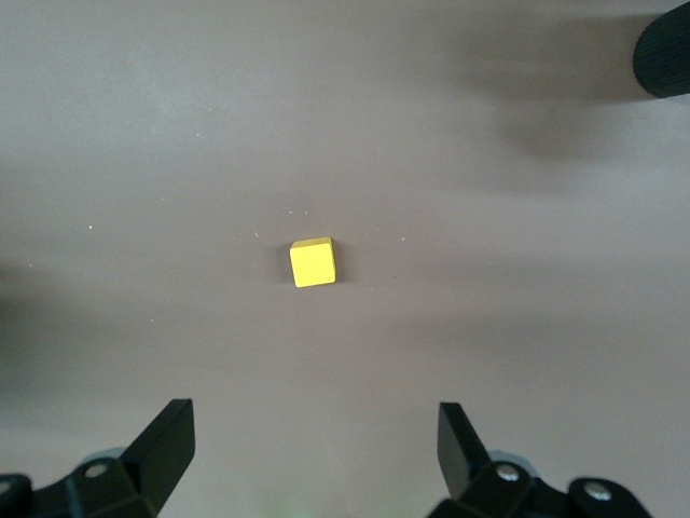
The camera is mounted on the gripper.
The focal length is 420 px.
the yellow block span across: 5.0 cm
